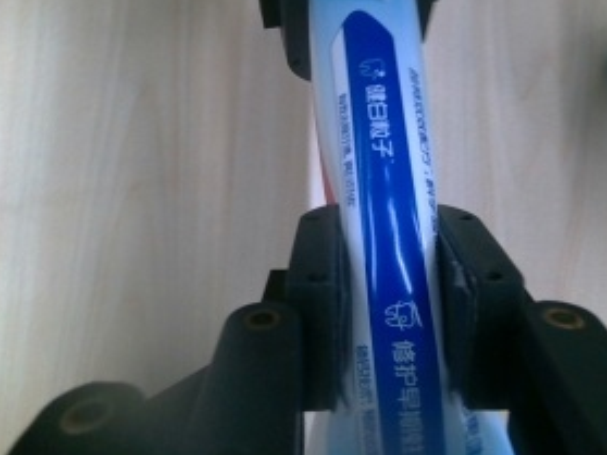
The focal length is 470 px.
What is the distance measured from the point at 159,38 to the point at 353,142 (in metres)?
0.144

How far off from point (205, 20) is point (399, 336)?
171 mm

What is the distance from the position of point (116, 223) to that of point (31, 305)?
1.74 inches

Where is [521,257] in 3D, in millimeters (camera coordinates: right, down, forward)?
(101, 14, 211)

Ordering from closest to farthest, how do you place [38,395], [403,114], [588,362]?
1. [588,362]
2. [403,114]
3. [38,395]

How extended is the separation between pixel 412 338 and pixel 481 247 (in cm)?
2.1

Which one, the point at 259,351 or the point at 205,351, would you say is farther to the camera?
the point at 205,351

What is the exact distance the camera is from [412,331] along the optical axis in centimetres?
8.3

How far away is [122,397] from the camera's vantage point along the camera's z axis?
0.063 m

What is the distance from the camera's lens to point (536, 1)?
0.215 meters

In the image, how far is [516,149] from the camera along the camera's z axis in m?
0.212

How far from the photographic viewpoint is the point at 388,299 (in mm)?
84

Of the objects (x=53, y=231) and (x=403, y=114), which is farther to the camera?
(x=53, y=231)

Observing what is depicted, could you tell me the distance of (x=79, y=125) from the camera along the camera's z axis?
19.6 cm

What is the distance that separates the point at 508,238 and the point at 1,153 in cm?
21.5

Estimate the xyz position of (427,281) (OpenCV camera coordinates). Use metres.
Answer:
(0.023, 0.010, 0.085)

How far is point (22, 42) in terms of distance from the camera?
0.195 meters

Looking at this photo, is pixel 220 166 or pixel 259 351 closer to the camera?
pixel 259 351

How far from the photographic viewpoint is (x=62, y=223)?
19.4cm

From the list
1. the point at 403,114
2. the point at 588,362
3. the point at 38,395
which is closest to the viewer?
the point at 588,362

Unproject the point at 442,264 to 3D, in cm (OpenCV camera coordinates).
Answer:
(2.6, 0.7, 8.6)

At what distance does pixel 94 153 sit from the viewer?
0.643 feet

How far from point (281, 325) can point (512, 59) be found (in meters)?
0.198
